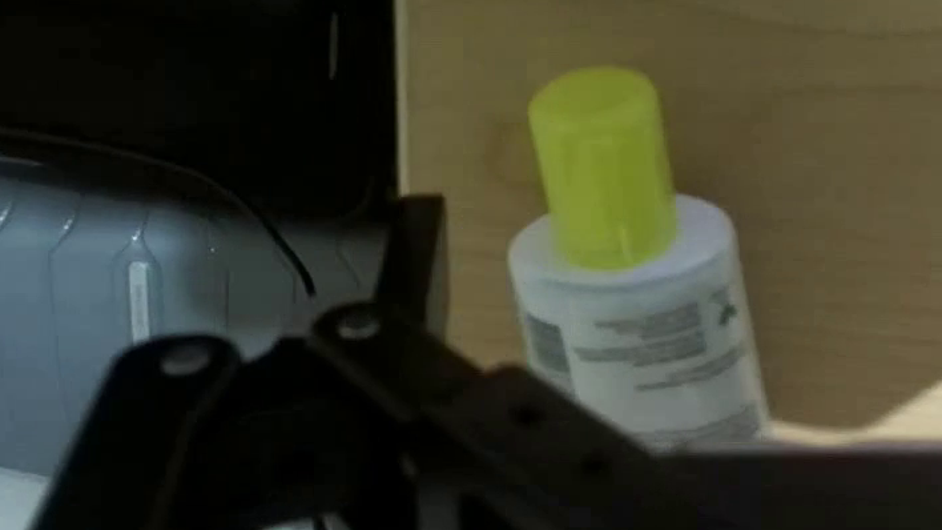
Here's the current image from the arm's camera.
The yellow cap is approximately 2.1 cm in width.
